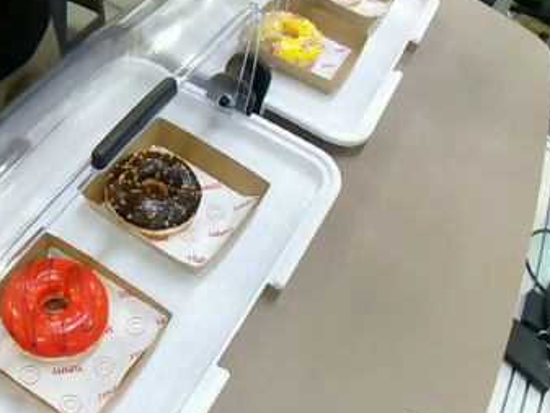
Which object has the greater depth, pixel [278, 165] or pixel [12, 359]?
Options: pixel [278, 165] | pixel [12, 359]
pixel [278, 165]
Which object has the greater depth, pixel [465, 88] or pixel [451, 407]?
Options: pixel [465, 88] | pixel [451, 407]
pixel [465, 88]
Which object has the greater depth, pixel [482, 232] or pixel [154, 87]?
Options: pixel [482, 232] | pixel [154, 87]
pixel [482, 232]
how far is pixel [465, 88] from pixel [154, 87] in real life
Options: 13.6 cm | 56.4 cm | 27.7 cm
56.4 cm
What is the distance between the camera and pixel [276, 177]?
Options: 274.2 cm | 63.2 cm | 571.4 cm | 131.6 cm
63.2 cm
